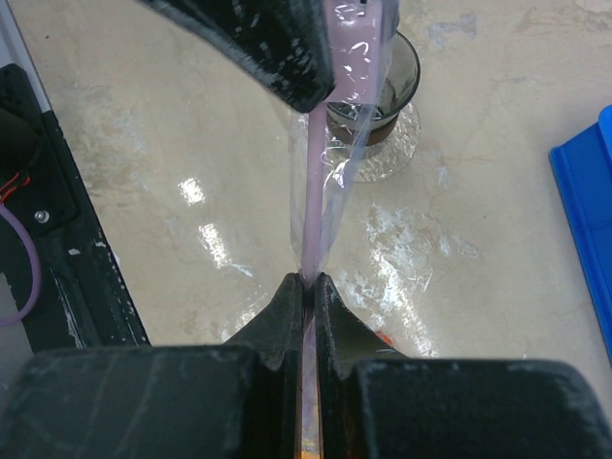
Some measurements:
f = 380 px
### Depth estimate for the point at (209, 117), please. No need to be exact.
~42 cm

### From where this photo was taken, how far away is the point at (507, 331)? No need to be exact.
~36 cm

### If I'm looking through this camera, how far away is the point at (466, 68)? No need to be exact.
~41 cm

